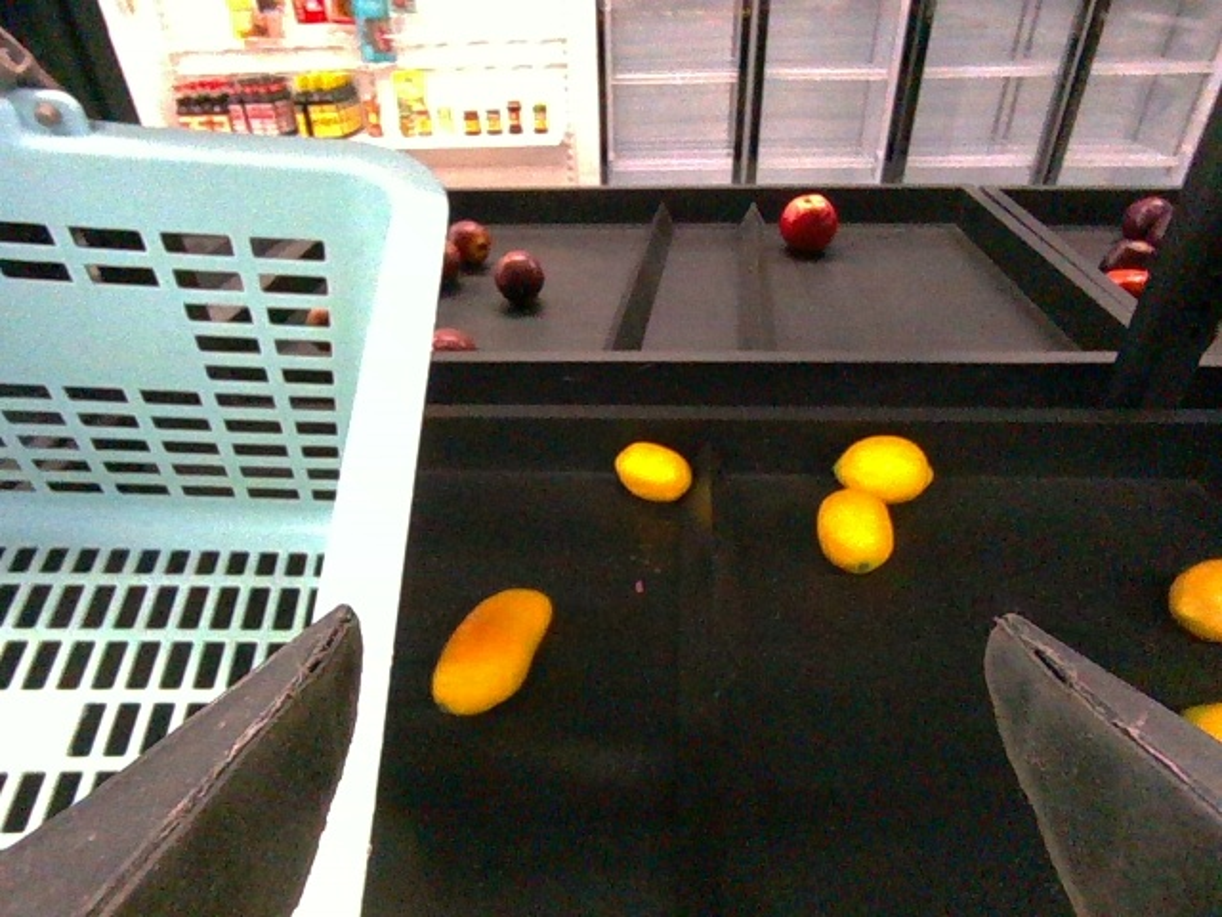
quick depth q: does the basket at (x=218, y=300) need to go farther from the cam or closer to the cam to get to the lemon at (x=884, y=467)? Farther
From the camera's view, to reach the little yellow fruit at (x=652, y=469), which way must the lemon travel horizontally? Left
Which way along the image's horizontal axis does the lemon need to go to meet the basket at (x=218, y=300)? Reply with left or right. Left
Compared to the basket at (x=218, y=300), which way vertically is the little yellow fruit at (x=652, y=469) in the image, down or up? Down
